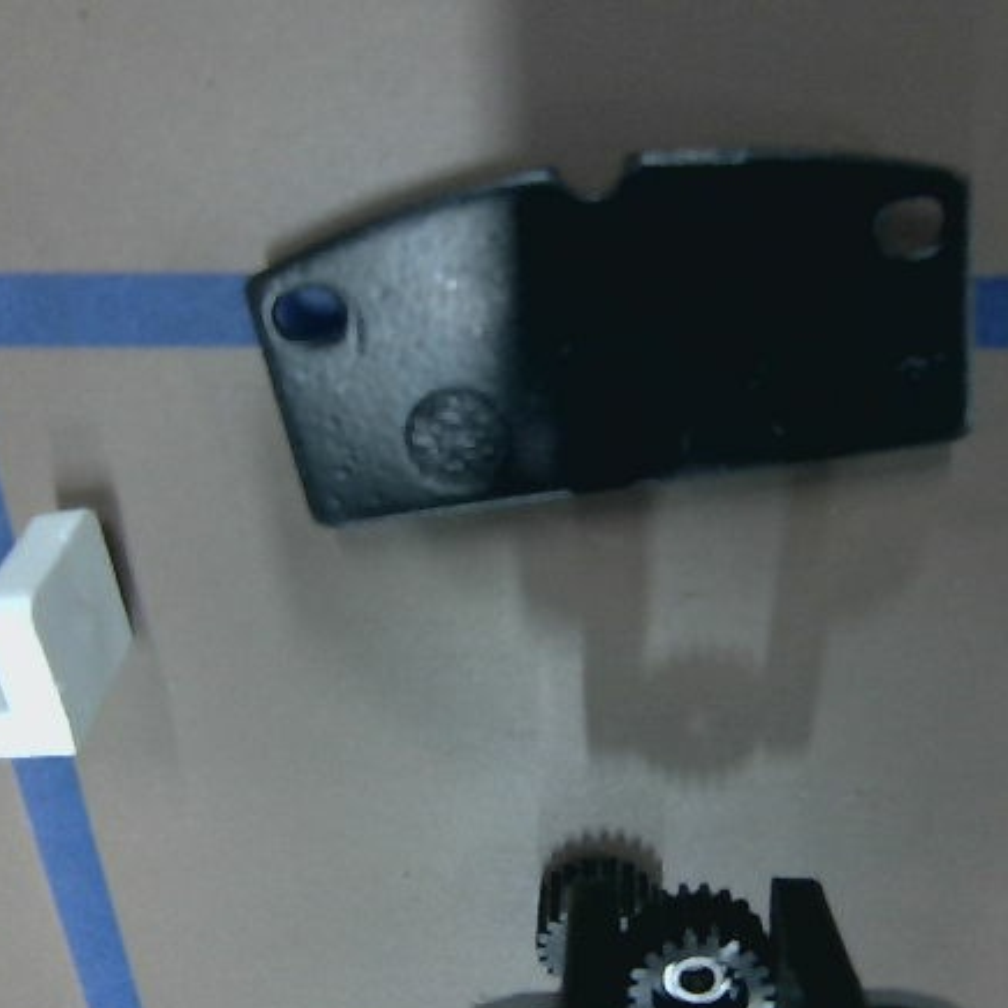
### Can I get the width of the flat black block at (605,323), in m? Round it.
about 0.04 m

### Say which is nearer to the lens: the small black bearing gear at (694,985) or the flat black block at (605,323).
the flat black block

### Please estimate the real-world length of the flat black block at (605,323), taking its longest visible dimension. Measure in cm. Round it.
about 9 cm

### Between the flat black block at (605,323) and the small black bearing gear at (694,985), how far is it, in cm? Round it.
about 9 cm

